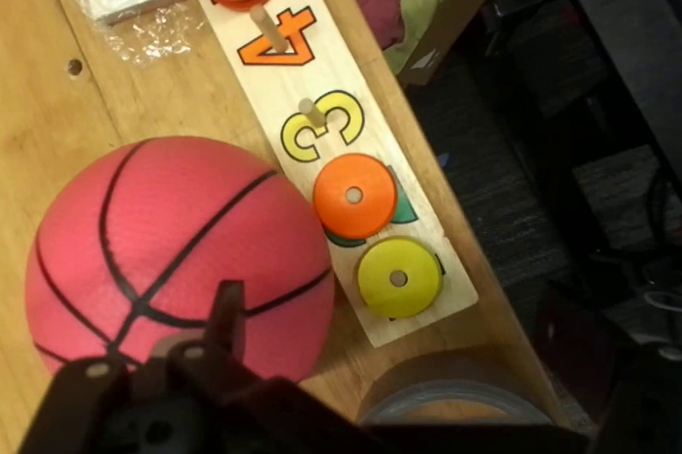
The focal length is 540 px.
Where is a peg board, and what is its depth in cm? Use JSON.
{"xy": [311, 71], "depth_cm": 25.8}
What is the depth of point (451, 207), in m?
0.254
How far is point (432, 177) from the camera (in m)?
0.257
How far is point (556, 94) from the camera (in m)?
1.055
